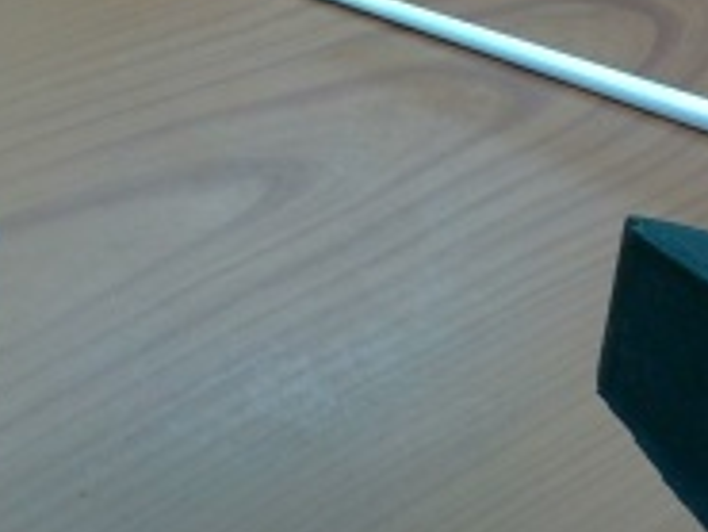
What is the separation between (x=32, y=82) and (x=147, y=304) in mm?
77

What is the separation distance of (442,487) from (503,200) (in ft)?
0.240

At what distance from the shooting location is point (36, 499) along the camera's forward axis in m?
0.154

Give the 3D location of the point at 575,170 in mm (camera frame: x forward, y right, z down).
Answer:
(215, 53, -24)

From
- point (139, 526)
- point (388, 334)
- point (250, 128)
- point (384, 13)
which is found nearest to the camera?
point (139, 526)

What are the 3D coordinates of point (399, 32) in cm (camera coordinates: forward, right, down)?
(23.6, 1.2, -6.6)

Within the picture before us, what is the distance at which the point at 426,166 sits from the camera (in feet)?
0.690

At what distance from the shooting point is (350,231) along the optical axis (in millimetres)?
197

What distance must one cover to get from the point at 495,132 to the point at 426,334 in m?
0.063

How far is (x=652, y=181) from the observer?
0.216 m

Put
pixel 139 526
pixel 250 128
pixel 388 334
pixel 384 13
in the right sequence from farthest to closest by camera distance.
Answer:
1. pixel 384 13
2. pixel 250 128
3. pixel 388 334
4. pixel 139 526

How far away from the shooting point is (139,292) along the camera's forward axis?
181 mm

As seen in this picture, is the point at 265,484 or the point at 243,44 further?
the point at 243,44

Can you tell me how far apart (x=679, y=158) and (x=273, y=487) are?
0.433ft

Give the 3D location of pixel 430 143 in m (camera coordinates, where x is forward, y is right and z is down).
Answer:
(0.215, 0.018, -0.031)

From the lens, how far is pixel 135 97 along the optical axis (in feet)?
0.695

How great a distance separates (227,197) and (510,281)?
0.068 meters

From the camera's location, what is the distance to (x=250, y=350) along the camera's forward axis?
0.581 feet

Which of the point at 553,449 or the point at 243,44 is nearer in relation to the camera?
the point at 553,449

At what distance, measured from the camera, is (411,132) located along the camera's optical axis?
216mm

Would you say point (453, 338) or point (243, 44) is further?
point (243, 44)

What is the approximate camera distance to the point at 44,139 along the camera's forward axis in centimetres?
20.1

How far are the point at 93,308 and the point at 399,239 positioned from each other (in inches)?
2.83
